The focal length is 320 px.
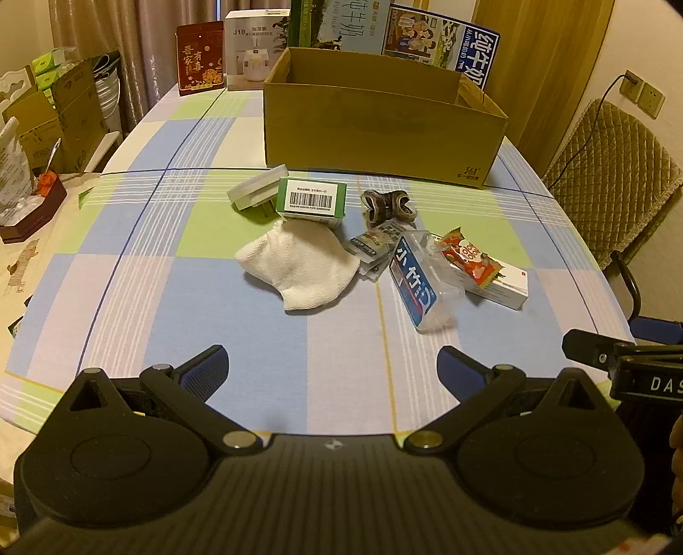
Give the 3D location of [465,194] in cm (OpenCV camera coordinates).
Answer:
(20.4, -11.8, 45.4)

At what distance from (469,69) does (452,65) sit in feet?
0.15

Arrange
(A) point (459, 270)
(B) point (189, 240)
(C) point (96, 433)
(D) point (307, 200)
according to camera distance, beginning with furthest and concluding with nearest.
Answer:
1. (B) point (189, 240)
2. (A) point (459, 270)
3. (D) point (307, 200)
4. (C) point (96, 433)

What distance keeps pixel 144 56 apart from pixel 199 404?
1816 mm

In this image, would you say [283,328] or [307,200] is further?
[283,328]

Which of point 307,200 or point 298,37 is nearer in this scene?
point 307,200

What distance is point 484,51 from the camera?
572 mm

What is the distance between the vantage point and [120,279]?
0.960ft

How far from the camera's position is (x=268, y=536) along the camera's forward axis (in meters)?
0.04

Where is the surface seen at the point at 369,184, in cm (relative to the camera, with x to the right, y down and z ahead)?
(5.1, -12.2, 44.0)

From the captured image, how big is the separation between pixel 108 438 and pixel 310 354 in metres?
0.23

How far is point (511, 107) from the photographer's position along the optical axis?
2.609 ft

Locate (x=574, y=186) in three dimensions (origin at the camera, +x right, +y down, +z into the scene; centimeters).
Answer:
(78.4, -27.1, 79.1)

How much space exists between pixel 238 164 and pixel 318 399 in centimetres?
35.2

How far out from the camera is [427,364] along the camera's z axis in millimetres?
274

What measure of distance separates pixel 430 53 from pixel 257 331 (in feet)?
2.35

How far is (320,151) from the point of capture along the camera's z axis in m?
0.42

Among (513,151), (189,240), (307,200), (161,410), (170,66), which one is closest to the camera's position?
(161,410)

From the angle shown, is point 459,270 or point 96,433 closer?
point 96,433

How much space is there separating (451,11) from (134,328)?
1078 mm

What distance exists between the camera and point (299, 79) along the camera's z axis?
0.52 metres

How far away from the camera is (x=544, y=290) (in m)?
0.34

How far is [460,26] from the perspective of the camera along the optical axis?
532 mm
